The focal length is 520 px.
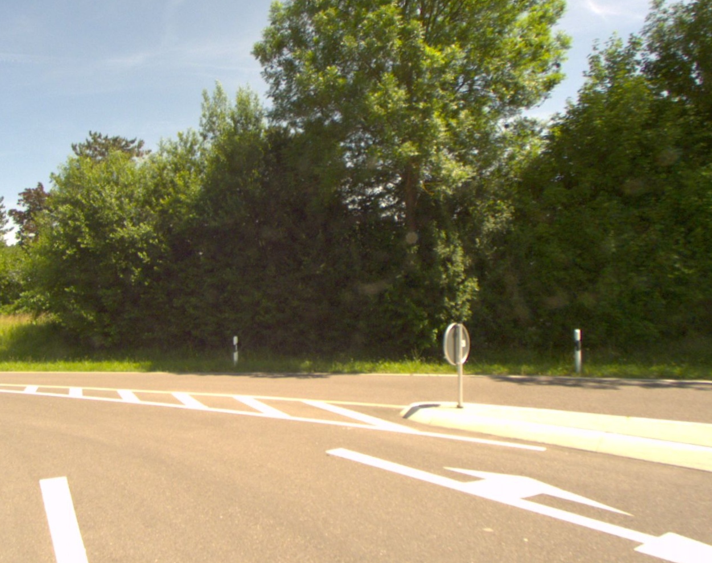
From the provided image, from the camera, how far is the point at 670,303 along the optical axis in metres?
15.4

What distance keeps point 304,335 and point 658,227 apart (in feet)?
33.5

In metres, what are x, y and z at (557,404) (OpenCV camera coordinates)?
(3.36, 2.20, 10.11)

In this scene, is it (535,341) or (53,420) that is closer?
(53,420)

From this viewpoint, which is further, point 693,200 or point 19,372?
point 19,372

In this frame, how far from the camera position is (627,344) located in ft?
51.7

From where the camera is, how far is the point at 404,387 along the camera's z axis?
1206 centimetres

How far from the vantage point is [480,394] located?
11062 mm

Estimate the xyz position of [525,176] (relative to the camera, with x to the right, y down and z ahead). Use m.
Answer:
(4.73, -3.08, 17.38)

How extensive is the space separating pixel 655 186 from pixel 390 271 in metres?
7.24

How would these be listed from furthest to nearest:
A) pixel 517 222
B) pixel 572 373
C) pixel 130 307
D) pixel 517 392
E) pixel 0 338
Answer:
pixel 0 338, pixel 130 307, pixel 517 222, pixel 572 373, pixel 517 392

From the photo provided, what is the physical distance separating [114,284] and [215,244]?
6345 millimetres

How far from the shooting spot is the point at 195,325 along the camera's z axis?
62.2 feet

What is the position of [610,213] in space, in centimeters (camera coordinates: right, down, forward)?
(664, -179, 1646)

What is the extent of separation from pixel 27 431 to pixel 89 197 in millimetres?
15775

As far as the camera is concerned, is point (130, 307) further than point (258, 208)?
Yes

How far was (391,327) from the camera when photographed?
56.7ft

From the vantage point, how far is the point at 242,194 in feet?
59.8

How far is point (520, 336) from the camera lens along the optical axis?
16.4m

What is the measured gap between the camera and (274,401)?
9.88 metres

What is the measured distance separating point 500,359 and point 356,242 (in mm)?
5699

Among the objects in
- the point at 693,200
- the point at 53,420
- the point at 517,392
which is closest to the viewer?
the point at 53,420

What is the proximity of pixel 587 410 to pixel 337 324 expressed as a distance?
958cm
